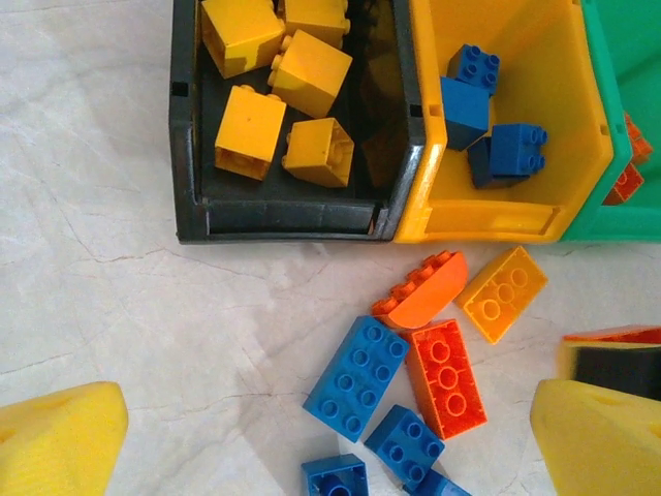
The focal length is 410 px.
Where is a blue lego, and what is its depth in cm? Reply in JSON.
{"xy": [345, 397], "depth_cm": 22.3}
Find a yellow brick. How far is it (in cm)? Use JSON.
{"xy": [311, 69], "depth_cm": 24.1}
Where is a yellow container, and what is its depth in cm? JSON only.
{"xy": [547, 85], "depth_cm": 26.4}
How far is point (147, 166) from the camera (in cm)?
23.9
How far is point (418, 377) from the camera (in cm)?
24.1
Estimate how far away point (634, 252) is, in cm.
32.7
